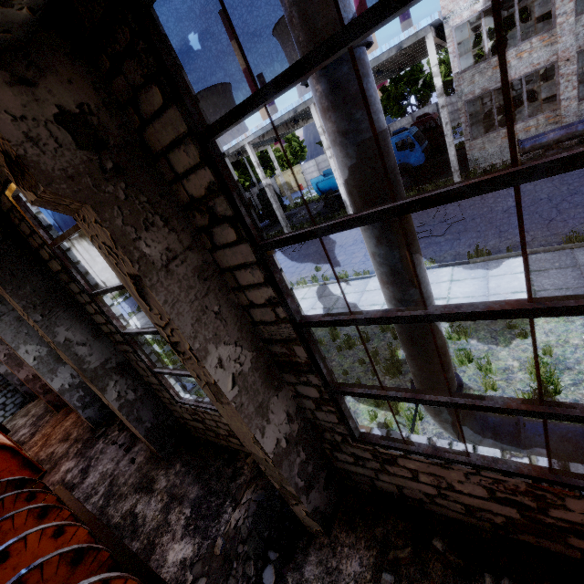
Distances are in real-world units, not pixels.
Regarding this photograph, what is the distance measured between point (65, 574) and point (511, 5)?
1330 inches

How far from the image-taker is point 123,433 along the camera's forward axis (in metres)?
8.95

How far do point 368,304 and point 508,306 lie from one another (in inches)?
329

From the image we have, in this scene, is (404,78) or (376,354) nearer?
(376,354)

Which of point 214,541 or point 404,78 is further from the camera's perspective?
point 404,78

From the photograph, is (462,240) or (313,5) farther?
(462,240)

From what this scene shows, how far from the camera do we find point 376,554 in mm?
4027

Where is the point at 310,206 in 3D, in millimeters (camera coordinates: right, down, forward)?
(2086, -9514, 32562)

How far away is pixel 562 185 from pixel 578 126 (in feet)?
13.9

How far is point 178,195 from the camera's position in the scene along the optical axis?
298 centimetres

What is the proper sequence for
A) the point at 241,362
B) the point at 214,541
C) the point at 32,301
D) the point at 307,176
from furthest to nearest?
the point at 307,176 > the point at 32,301 > the point at 214,541 > the point at 241,362

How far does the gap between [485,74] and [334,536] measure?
68.5 feet

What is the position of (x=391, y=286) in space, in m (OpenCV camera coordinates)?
(1.22, -0.07, 3.55)

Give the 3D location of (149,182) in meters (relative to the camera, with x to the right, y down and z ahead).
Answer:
(-1.36, -1.04, 2.79)

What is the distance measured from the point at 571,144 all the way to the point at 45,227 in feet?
73.1

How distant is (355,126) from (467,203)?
1449 cm

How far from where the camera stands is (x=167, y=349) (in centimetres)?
1466

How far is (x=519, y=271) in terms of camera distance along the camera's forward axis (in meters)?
8.48

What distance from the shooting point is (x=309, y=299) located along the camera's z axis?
1270 centimetres

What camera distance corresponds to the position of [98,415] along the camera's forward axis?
32.2 ft

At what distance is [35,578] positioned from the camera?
379cm

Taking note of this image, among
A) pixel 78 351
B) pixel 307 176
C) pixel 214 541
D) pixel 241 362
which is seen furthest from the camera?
pixel 307 176

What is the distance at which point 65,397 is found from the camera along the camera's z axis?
9.19 m
